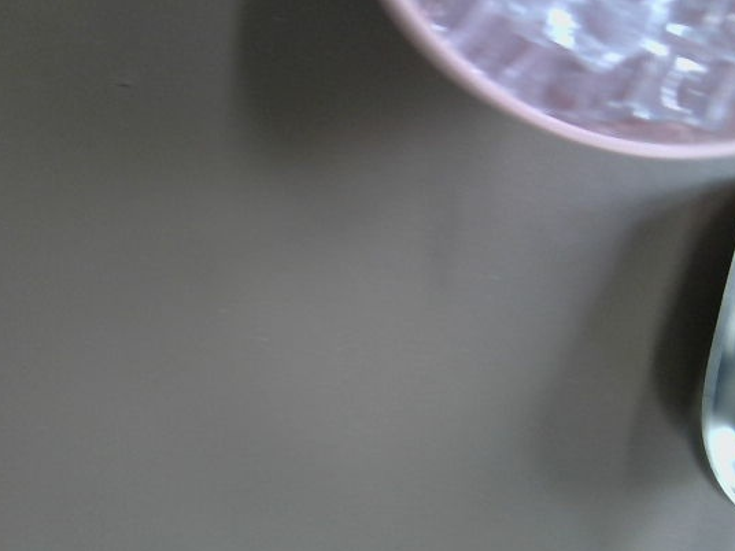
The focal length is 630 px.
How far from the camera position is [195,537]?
29.1 cm

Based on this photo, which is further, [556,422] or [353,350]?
[556,422]

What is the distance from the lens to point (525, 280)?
0.964 ft

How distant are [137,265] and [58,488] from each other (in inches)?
4.12

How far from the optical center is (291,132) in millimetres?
262

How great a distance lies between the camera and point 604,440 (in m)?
0.319

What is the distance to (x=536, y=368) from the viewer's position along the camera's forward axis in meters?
0.304

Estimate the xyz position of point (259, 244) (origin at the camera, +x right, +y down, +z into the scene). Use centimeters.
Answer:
(-4.6, -1.3, 26.9)

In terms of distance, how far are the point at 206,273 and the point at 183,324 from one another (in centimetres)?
2.4

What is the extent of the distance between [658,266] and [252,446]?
0.685 feet

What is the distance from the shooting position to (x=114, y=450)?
27.6 cm

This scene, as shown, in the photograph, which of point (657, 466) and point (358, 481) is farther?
point (657, 466)

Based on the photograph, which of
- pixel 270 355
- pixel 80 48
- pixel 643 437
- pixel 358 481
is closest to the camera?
pixel 80 48

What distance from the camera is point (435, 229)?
11.09 inches

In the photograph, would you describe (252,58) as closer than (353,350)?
Yes

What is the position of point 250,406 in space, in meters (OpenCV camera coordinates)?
(-0.053, 0.059, 0.283)

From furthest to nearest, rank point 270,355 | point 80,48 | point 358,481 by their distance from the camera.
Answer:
point 358,481
point 270,355
point 80,48

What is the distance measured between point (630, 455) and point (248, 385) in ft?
0.642

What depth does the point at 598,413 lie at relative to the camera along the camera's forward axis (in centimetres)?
31.5

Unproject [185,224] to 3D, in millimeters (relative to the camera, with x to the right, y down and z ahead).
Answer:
(-75, -21, 260)

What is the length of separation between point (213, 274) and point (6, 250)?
8.1cm

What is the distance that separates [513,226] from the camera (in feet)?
0.944

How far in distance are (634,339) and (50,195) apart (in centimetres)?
26.9
